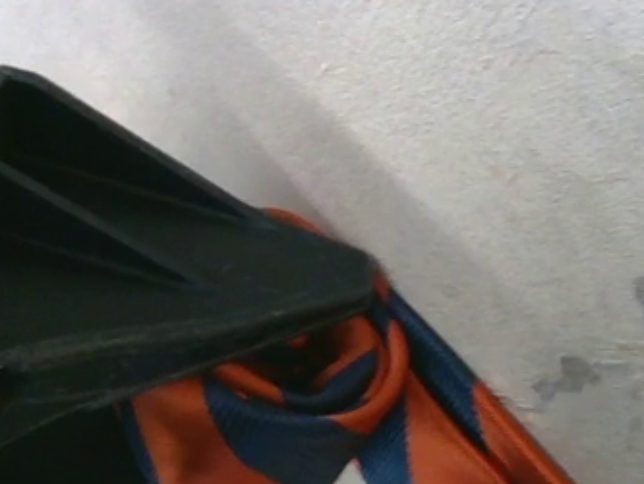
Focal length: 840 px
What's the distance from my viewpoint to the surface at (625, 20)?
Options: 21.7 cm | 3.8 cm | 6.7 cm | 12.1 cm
12.1 cm
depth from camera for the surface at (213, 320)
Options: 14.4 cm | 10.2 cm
14.4 cm
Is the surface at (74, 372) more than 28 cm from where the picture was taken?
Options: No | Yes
No
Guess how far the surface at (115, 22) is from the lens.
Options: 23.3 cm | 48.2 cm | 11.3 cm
23.3 cm
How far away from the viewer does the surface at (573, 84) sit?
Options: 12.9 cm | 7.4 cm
12.9 cm
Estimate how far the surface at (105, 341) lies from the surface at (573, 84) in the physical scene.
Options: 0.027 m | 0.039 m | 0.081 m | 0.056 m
0.081 m
